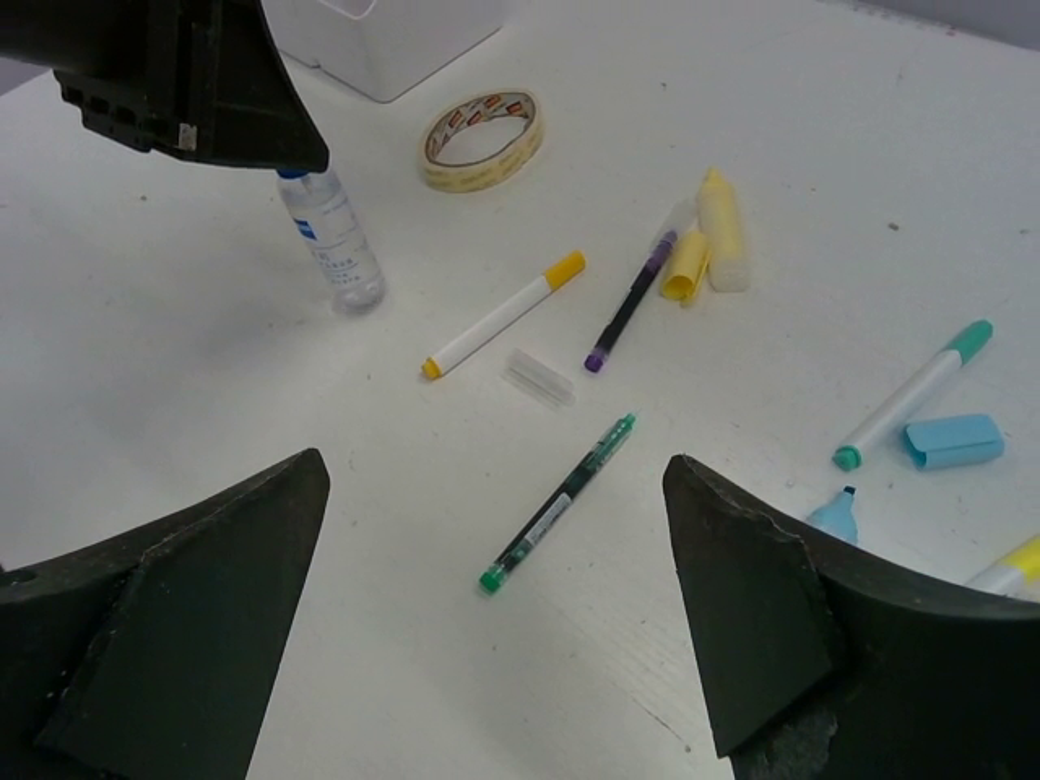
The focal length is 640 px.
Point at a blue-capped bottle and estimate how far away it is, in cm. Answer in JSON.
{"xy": [316, 202], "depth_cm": 32.7}
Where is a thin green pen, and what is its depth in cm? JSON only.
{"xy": [608, 446], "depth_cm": 32.7}
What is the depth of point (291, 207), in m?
0.33
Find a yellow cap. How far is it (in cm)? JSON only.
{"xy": [572, 264], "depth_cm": 39.3}
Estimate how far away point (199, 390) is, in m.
0.38
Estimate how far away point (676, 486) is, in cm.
14.2
